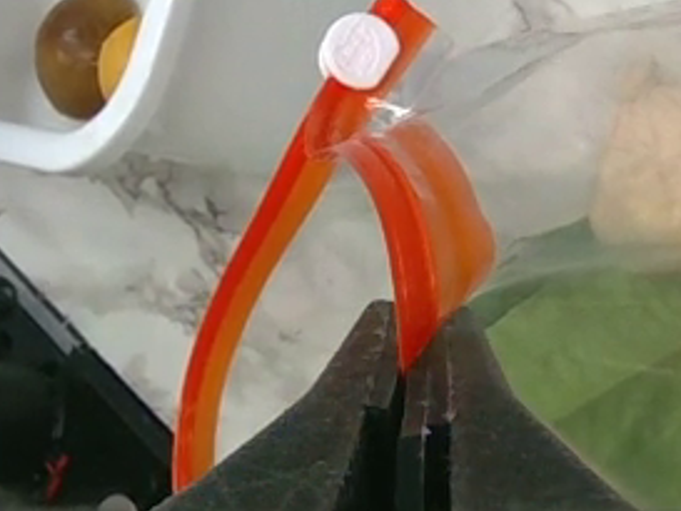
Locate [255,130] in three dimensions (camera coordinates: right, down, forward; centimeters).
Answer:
(-3.3, -5.0, 43.8)

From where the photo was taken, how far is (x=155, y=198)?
586 millimetres

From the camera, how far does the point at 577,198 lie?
264mm

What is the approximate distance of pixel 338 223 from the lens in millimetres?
501

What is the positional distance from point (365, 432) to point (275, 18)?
344 mm

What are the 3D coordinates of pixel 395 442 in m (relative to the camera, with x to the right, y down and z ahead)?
(0.005, 0.017, 0.100)

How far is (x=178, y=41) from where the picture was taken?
0.38 metres

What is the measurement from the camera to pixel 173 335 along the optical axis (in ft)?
1.83

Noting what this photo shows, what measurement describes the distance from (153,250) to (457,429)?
49.7 cm

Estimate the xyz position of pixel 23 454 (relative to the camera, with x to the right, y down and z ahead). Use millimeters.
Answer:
(-157, 99, 571)

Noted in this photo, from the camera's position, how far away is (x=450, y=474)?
0.09 meters

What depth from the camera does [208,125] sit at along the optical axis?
414mm

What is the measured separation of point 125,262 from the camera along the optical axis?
59.3 cm

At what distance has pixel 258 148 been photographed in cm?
45.0
